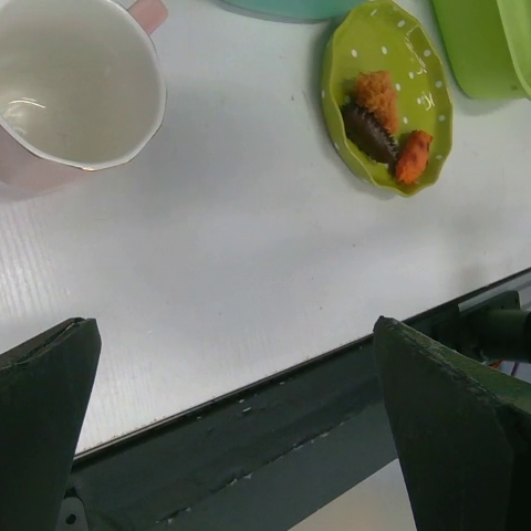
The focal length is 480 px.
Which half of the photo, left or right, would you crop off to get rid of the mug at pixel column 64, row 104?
left
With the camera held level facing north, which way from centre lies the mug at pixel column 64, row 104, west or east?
west
